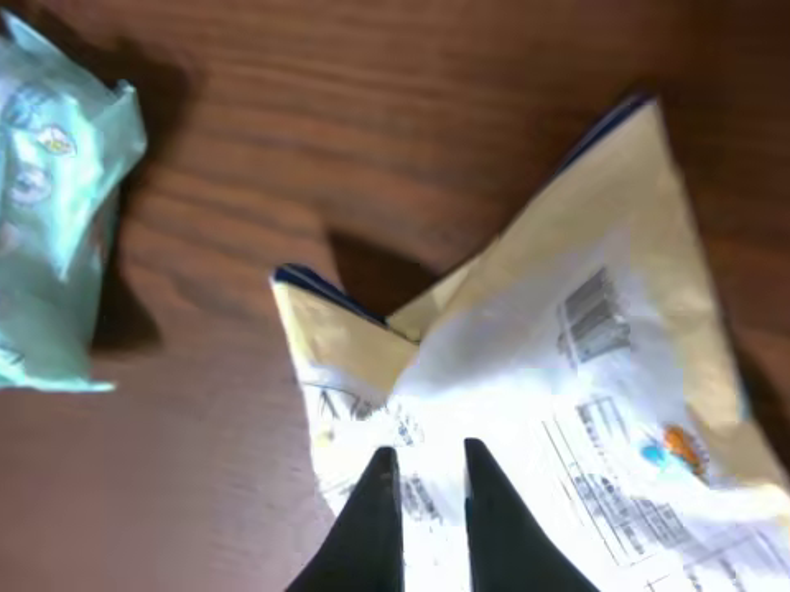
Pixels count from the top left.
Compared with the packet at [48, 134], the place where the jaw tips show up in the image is lower.
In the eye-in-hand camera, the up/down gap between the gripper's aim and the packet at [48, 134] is 2.0 inches up.
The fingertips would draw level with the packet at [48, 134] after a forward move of 3.3 inches.
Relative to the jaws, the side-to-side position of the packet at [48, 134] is 4.2 inches left.
